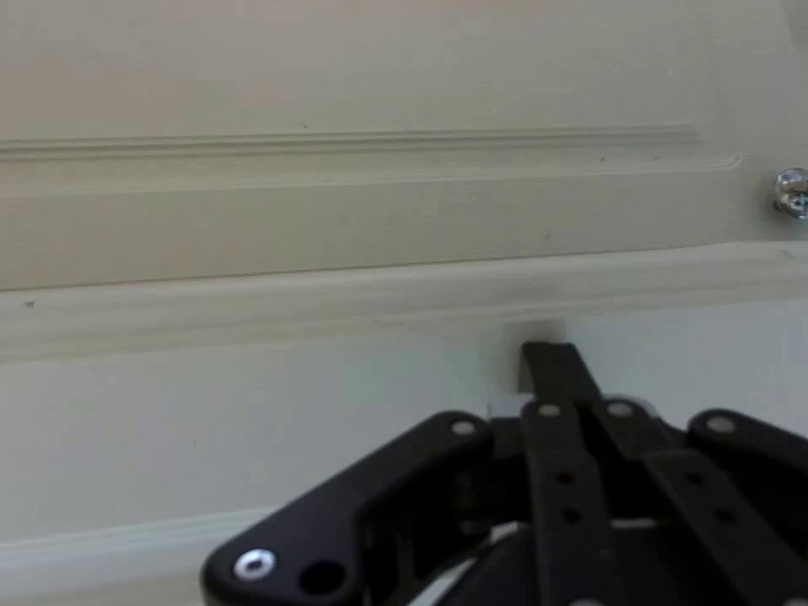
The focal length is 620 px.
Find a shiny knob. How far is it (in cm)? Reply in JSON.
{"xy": [799, 193], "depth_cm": 35.6}
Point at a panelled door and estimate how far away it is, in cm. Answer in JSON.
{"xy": [320, 223], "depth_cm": 31.3}
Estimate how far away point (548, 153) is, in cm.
34.6
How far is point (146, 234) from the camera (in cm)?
29.5
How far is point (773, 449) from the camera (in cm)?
11.2
